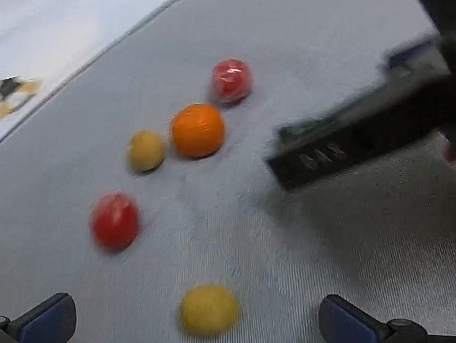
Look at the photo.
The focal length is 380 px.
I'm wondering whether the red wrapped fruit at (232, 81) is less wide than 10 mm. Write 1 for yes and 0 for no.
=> 0
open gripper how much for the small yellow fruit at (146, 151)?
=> 26 mm.
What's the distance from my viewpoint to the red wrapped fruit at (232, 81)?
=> 255 mm.
